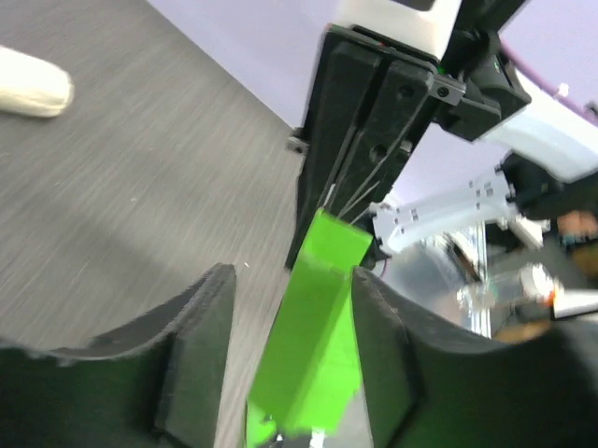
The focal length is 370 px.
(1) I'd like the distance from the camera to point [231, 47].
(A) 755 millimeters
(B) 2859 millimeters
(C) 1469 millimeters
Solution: (A) 755 millimeters
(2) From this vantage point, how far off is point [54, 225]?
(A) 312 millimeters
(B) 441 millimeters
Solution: (B) 441 millimeters
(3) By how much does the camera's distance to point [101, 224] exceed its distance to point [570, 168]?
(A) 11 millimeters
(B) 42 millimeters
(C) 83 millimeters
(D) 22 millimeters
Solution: (C) 83 millimeters
